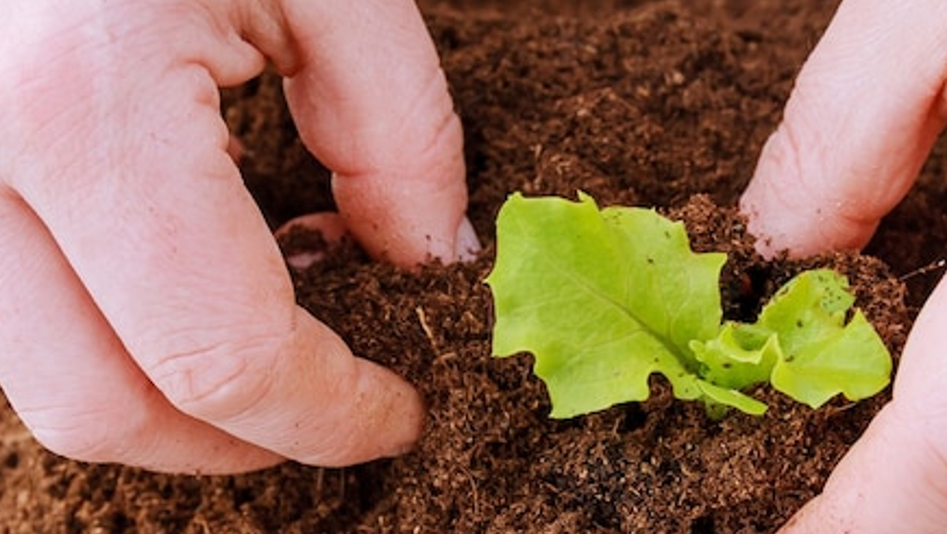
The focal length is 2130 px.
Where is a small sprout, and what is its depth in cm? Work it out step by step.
Pixel: (662, 317)
Edges: (493, 273), (889, 373)
Apparent size = √((889 − 493)² + (373 − 273)²) = 408 px
Real size ≈ 6.0 cm
Depth = focal length × real size / apparent size = 2130 × 6.0 / 408 = 31.3 cm
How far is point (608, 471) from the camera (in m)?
0.319
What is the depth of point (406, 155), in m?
0.330
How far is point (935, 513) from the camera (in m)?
0.293
